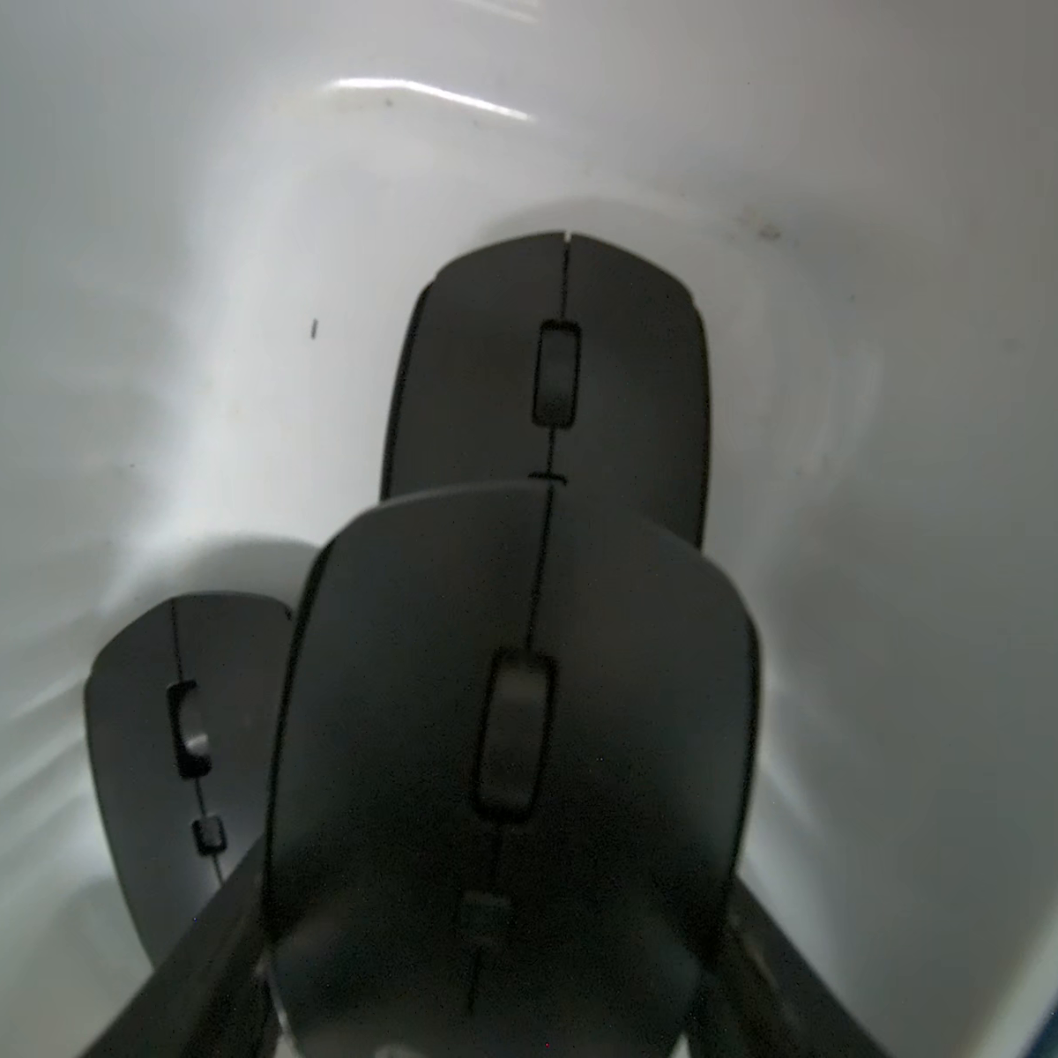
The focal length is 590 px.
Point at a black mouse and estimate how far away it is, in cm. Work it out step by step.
Pixel: (516, 762)
Edges: (274, 761), (748, 785)
Size in the image = √((748 - 274)² + (785 - 761)²) = 475 px
True size ≈ 5.4 cm
Depth = focal length · true size / size in the image = 590 · 5.4 / 475 = 6.7 cm
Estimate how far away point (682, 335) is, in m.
0.106
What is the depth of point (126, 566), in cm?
13.1
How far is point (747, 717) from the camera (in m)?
0.065
